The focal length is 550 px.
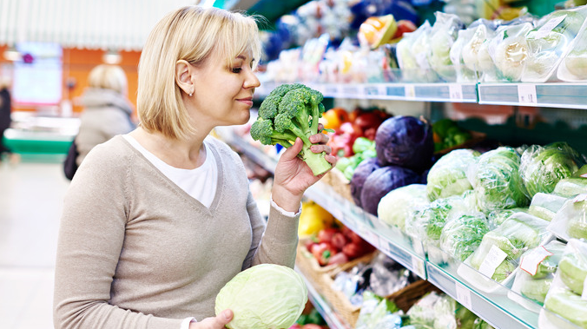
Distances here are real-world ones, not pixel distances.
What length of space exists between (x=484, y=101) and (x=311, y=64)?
2032 mm

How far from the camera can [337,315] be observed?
2.36 metres

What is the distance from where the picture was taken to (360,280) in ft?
8.00

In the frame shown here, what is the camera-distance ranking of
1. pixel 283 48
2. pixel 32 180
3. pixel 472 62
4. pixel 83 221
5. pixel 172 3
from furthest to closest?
pixel 172 3 → pixel 32 180 → pixel 283 48 → pixel 472 62 → pixel 83 221

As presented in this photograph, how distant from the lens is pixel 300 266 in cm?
301

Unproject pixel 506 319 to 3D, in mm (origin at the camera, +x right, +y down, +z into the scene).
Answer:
(431, 314, 1094)

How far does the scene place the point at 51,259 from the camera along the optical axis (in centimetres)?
521

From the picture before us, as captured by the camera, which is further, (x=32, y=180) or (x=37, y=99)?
(x=37, y=99)

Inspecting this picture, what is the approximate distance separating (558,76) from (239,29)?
2.61ft

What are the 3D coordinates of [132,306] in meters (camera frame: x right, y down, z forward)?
(-0.42, 0.37, 1.42)

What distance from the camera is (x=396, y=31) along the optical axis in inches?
99.1

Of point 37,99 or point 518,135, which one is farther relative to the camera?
point 37,99

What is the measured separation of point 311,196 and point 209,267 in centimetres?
129

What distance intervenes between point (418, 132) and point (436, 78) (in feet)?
1.52

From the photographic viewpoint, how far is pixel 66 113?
13857 mm

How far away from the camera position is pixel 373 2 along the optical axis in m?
2.89

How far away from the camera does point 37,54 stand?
1433 centimetres

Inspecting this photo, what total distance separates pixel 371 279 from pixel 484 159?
3.26 feet

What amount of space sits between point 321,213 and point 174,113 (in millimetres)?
2035

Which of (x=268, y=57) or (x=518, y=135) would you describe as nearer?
(x=518, y=135)

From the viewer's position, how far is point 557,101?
3.67 feet

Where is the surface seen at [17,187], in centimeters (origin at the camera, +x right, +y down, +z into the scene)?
(-431, 35, 863)

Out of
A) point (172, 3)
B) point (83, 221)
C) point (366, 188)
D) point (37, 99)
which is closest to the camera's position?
point (83, 221)
